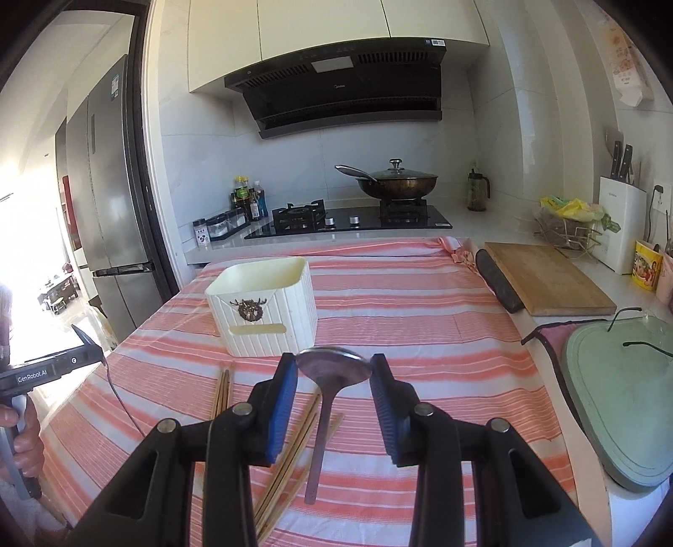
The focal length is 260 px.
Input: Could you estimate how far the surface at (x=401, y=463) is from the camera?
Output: The depth of the surface at (x=401, y=463) is 62 mm.
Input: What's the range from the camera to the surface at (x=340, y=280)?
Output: From the viewpoint of this photo, the surface at (x=340, y=280) is 629 mm away.
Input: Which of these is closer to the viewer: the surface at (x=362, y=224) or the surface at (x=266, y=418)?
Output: Between the surface at (x=362, y=224) and the surface at (x=266, y=418), the one that comes first in depth is the surface at (x=266, y=418).
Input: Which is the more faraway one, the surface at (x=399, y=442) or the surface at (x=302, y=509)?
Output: Of the surface at (x=399, y=442) and the surface at (x=302, y=509), the one sitting further away is the surface at (x=302, y=509).
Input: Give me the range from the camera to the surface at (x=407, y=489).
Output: From the lens, the surface at (x=407, y=489) is about 194 mm away.
